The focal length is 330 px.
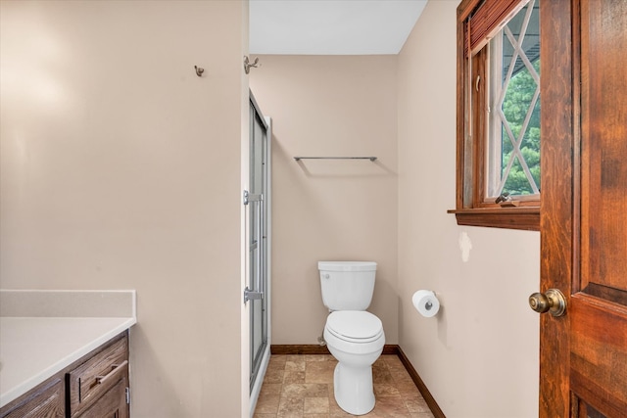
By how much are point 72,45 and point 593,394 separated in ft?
6.64

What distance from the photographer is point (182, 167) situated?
140 centimetres

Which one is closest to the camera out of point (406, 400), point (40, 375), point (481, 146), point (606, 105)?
point (606, 105)

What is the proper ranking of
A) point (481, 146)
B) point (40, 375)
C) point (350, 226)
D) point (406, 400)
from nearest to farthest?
1. point (40, 375)
2. point (481, 146)
3. point (406, 400)
4. point (350, 226)

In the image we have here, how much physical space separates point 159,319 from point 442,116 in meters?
1.73

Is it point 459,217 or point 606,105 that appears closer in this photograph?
point 606,105

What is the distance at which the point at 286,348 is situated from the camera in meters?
2.68

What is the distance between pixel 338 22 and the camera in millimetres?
2258

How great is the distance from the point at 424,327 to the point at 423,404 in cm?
45

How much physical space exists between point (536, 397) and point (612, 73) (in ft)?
3.24

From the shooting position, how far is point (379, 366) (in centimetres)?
249

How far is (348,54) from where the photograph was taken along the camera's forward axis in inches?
106

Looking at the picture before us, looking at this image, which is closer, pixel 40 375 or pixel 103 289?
pixel 40 375

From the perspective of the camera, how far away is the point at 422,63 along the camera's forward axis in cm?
212

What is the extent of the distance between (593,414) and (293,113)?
2.45 metres

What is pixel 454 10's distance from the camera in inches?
66.3

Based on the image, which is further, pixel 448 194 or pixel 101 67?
pixel 448 194

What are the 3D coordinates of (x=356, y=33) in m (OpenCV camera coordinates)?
(0.31, -1.27, 2.40)

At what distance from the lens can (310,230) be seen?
2.69m

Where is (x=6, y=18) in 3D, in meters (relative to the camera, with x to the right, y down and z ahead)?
(-1.28, -0.79, 1.38)

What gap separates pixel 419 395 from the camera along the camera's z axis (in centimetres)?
210

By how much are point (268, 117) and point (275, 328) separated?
171 centimetres

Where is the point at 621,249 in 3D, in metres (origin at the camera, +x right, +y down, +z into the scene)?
(0.57, 0.07, 0.61)
